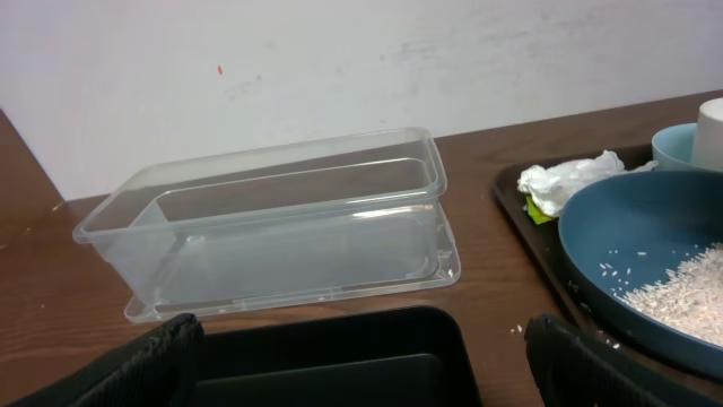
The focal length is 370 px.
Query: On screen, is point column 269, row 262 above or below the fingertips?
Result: In the photo, point column 269, row 262 is above the fingertips.
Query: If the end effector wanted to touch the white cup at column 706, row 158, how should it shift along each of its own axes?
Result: Go 12.5 inches right, 1.5 inches down and 9.8 inches forward.
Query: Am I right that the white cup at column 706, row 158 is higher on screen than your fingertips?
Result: Yep.
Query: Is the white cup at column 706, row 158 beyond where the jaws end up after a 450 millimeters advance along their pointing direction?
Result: Nope.
